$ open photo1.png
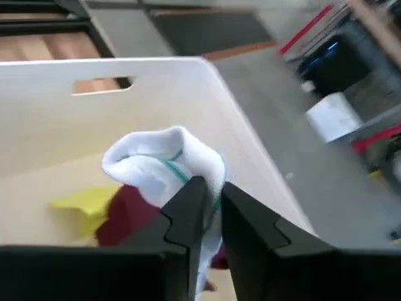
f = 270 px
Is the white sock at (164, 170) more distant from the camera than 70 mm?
yes
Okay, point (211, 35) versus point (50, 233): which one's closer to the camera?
point (50, 233)
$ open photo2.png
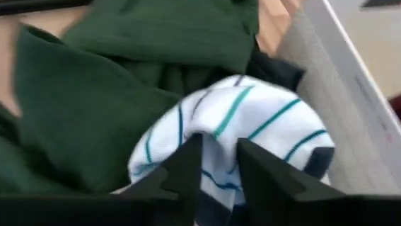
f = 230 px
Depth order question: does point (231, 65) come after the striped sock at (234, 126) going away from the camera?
yes
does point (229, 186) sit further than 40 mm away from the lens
yes
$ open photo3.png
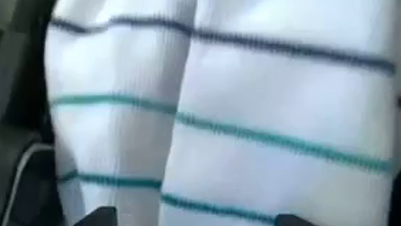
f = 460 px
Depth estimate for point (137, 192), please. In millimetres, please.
107
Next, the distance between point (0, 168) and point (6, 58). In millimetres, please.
30
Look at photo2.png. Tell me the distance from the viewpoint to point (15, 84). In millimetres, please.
129
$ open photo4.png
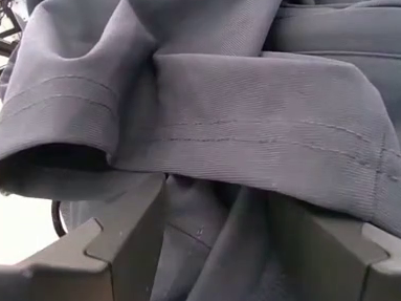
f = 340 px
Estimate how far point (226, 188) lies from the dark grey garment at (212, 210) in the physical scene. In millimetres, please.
8
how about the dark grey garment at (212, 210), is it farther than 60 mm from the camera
yes
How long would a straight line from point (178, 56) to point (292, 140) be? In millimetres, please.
45
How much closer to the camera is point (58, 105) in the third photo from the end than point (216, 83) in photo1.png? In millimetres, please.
234
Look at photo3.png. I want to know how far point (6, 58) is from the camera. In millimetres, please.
112
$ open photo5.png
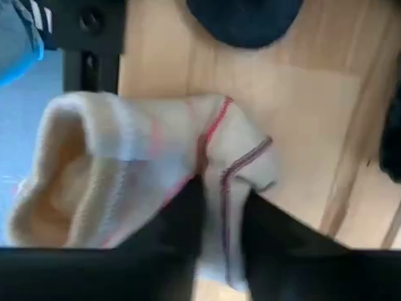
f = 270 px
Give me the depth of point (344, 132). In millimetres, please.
112
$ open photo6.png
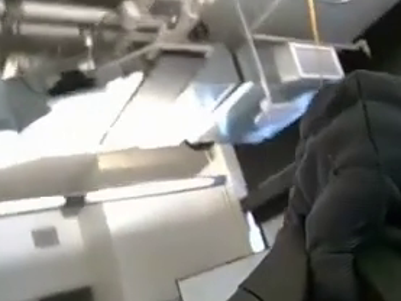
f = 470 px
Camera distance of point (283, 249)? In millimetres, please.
87
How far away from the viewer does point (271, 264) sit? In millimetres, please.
80
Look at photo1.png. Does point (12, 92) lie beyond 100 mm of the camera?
yes
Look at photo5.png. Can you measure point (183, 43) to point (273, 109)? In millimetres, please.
41
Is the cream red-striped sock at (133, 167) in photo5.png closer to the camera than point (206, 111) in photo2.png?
yes
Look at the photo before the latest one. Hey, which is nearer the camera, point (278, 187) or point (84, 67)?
point (84, 67)
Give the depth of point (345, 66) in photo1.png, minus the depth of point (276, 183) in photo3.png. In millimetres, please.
2532
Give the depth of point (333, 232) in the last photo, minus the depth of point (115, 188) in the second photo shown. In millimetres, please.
-52
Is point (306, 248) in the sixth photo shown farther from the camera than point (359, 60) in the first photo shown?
no
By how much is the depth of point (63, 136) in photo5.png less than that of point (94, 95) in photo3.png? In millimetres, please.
28
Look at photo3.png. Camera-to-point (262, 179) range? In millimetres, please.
105
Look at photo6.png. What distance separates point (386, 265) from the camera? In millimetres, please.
76
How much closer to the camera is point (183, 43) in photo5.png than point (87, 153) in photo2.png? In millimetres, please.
52
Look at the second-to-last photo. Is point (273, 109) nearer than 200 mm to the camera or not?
yes
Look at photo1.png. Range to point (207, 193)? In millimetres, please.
104
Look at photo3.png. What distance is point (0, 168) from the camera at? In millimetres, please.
96
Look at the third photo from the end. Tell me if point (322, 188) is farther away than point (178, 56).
no
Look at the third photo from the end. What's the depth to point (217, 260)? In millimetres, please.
92
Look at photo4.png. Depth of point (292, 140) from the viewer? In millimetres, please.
86
